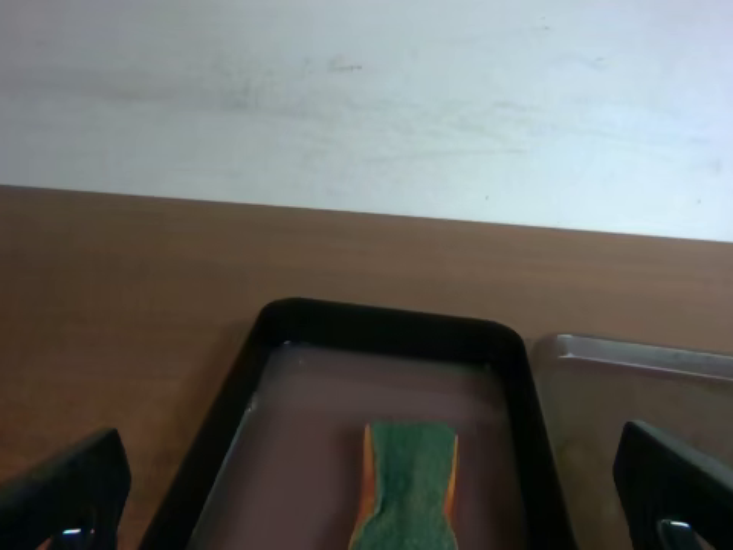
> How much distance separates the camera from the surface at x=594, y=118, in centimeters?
56.6 cm
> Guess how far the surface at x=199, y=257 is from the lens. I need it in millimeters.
502 mm
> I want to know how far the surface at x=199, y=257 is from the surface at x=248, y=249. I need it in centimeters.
5.0 cm
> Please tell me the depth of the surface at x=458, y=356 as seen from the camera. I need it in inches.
14.7 in
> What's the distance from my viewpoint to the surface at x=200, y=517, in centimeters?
25.6 cm
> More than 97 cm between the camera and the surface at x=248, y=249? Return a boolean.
false
